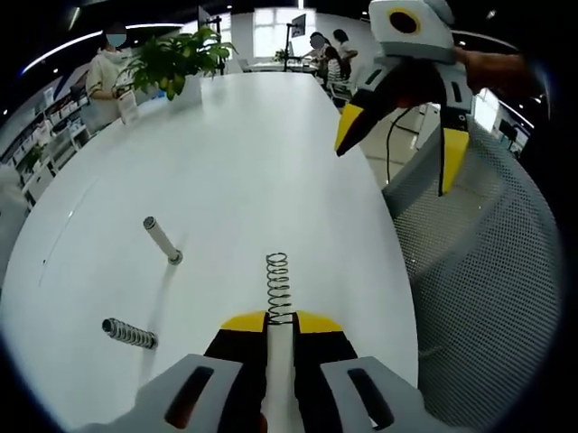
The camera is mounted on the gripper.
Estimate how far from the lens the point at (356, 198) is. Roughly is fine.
0.23 meters

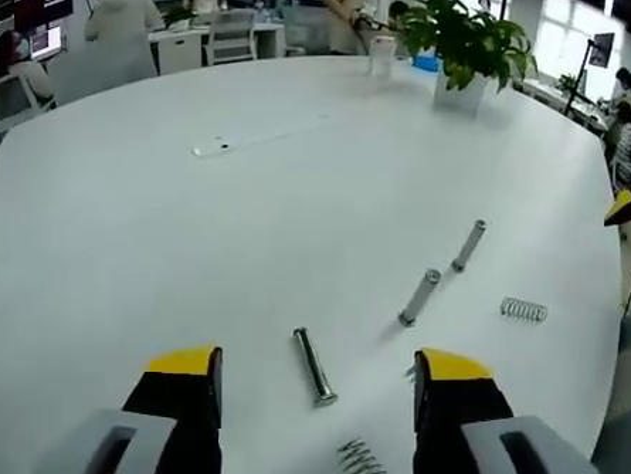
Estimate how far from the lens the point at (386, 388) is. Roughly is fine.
0.19 meters

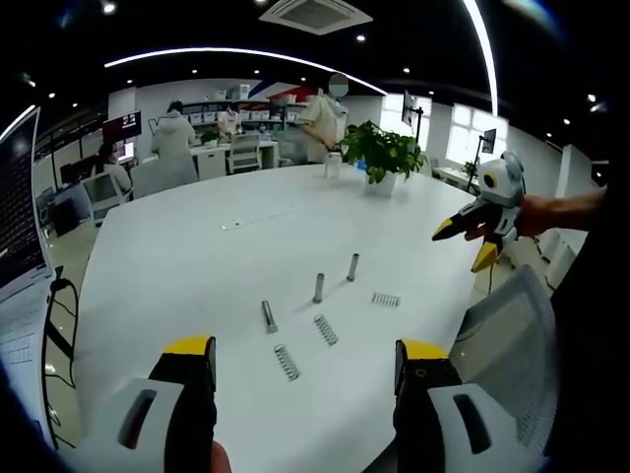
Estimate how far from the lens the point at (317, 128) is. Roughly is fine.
1.50 meters

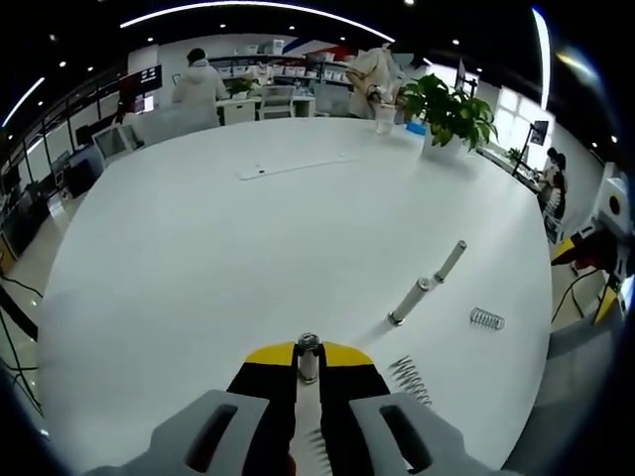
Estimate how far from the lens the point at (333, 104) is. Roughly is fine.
2.08 meters

